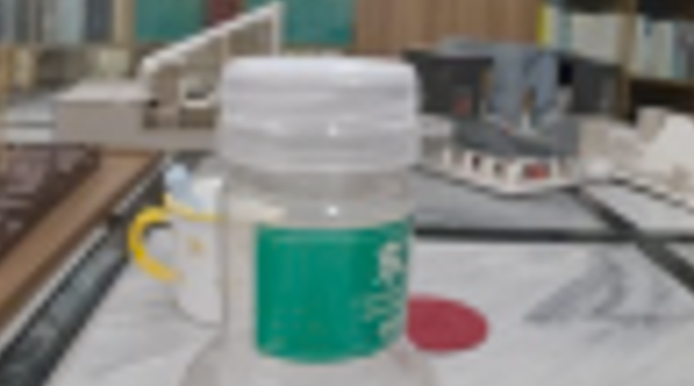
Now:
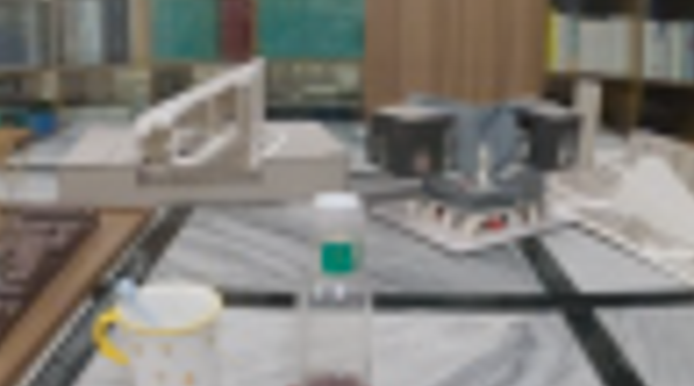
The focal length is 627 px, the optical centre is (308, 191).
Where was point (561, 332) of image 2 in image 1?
[643, 262]
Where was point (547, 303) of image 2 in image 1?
[616, 239]
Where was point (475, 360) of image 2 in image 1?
[571, 283]
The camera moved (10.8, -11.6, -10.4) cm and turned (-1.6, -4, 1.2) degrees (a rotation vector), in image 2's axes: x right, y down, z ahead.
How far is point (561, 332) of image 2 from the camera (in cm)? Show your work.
Same point in image 1: (643, 262)
Lens distortion: too large to triangulate
Depth by eye ≈ 68.7 cm
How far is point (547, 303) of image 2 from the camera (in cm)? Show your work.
Same point in image 1: (616, 239)
Lens distortion: too large to triangulate
Depth by eye ≈ 76.4 cm
